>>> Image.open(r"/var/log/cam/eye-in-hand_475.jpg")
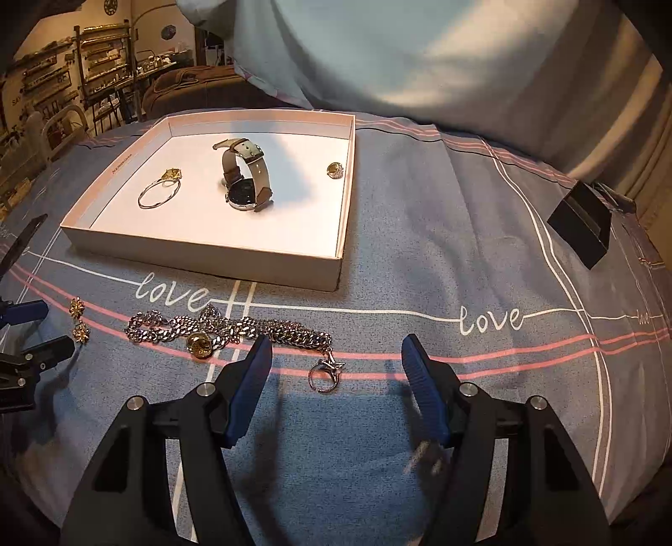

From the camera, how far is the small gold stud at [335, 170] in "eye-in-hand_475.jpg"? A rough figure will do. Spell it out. twenty-six centimetres
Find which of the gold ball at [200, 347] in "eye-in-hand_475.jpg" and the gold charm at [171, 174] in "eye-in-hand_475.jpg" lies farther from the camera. the gold charm
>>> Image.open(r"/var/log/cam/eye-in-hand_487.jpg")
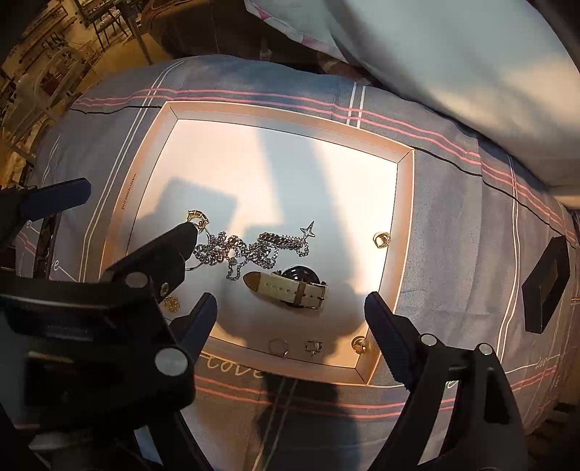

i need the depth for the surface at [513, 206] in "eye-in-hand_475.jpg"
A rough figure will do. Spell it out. twenty-six centimetres
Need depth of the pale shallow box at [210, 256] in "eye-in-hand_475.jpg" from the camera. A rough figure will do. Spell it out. sixteen centimetres
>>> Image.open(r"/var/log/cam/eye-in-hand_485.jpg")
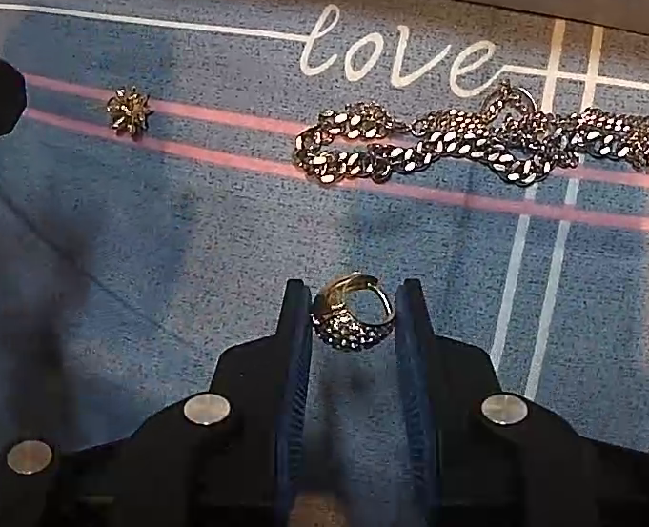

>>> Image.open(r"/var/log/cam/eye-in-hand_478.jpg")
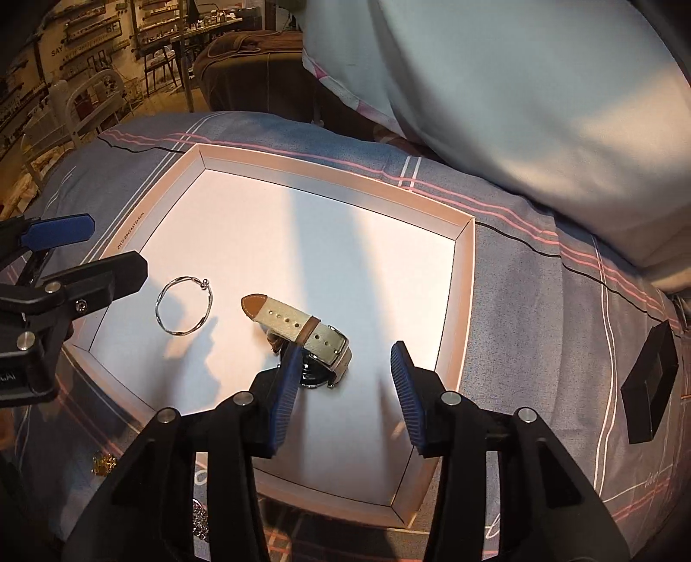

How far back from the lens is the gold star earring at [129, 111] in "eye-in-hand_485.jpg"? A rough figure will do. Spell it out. twenty centimetres
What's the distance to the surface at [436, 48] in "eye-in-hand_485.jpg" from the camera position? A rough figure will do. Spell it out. eighteen centimetres
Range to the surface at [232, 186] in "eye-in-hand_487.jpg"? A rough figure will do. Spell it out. twenty-two centimetres
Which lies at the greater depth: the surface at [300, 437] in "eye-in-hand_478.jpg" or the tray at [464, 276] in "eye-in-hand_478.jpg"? the tray at [464, 276] in "eye-in-hand_478.jpg"
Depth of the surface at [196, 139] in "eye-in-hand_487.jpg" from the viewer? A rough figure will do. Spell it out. twenty-three centimetres
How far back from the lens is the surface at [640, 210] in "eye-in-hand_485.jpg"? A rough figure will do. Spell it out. sixteen centimetres
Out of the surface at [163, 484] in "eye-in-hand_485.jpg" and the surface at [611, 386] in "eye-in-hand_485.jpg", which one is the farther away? the surface at [611, 386] in "eye-in-hand_485.jpg"
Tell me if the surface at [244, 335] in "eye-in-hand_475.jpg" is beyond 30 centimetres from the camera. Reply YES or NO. NO
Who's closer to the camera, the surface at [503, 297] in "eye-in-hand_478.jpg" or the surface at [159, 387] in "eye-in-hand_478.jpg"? the surface at [159, 387] in "eye-in-hand_478.jpg"
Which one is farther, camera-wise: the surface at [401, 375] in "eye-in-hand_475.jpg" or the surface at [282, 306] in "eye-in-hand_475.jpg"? the surface at [282, 306] in "eye-in-hand_475.jpg"
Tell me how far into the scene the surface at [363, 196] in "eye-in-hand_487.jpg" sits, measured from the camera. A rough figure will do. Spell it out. twenty-two centimetres
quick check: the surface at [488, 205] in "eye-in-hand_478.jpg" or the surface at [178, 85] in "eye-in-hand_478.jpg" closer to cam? the surface at [488, 205] in "eye-in-hand_478.jpg"
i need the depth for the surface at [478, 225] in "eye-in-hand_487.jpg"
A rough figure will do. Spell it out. twenty-one centimetres
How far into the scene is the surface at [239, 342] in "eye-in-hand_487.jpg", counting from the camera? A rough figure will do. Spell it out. twenty centimetres
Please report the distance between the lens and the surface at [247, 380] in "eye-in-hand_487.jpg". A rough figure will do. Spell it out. nineteen centimetres
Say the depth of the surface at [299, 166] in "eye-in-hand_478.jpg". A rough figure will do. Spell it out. twenty-three centimetres
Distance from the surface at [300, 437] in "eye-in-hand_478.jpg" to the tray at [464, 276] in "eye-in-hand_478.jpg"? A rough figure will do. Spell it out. seventeen centimetres
